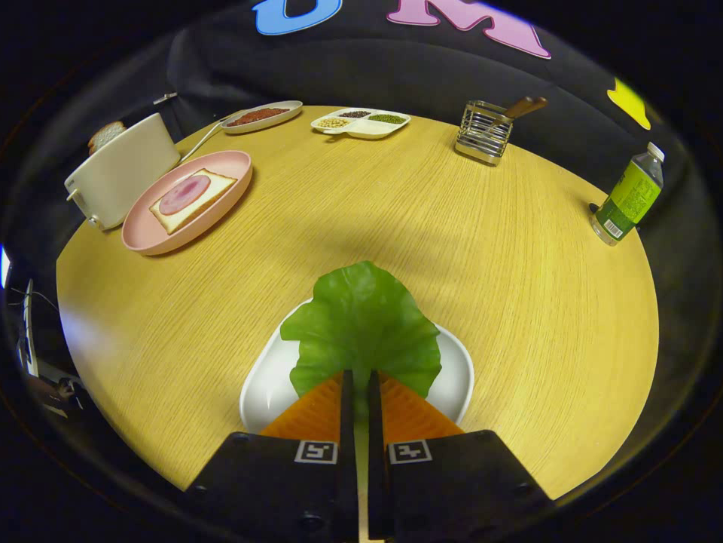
[request] Say whether the point at [195, 199] sits closer to the lens than the white tray at [456, 377] does.
[reply] No.
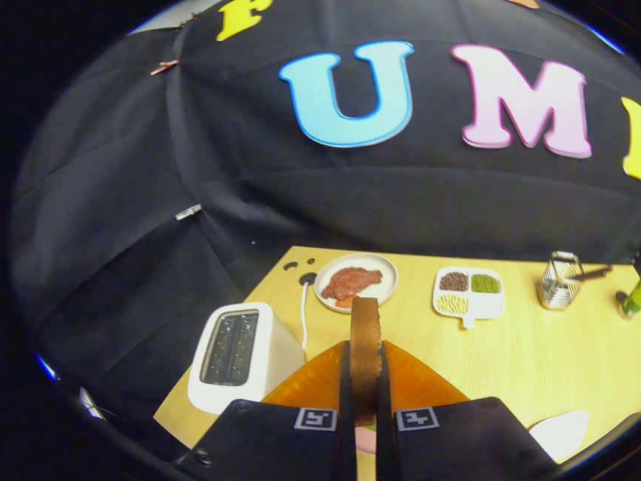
[request] Say whether the white toaster at [242, 355] sits closer to the lens than the white divided tray at [469, 310] does.
[reply] Yes.
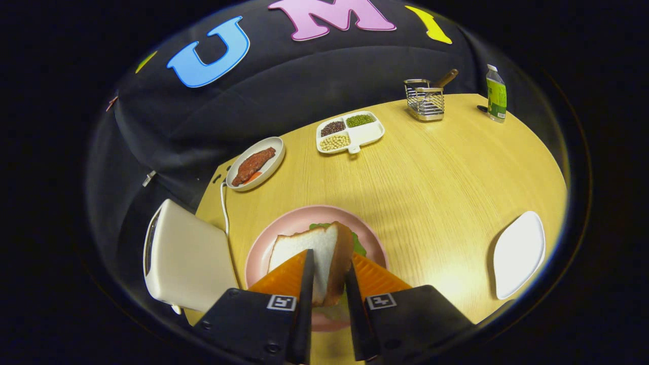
[request] Say whether the desk at [431, 182] sits closer to the lens than the point at [405, 77] does.
[reply] Yes.
